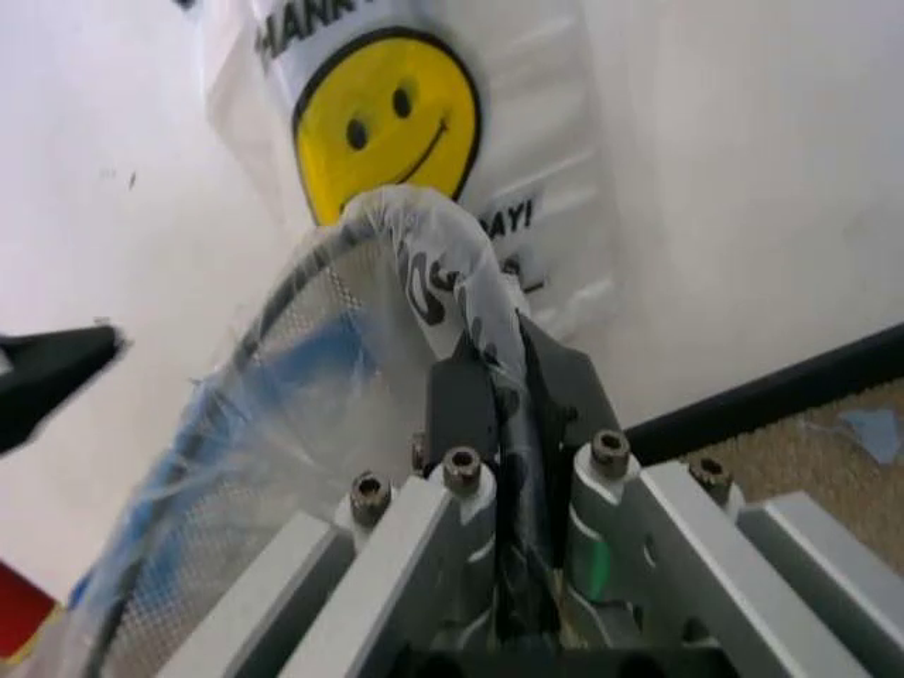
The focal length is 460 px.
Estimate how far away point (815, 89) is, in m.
0.34
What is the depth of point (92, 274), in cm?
43.9
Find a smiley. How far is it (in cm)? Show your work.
Pixel: (387, 113)
Endpoints: (294, 139), (478, 102)
Apparent size = sqrt((478 - 294)**2 + (139 - 102)**2) = 188 px
True size ~ 13.5 cm
Distance = focal length * true size / apparent size = 460 * 13.5 / 188 = 33.0 cm
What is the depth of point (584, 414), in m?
0.10
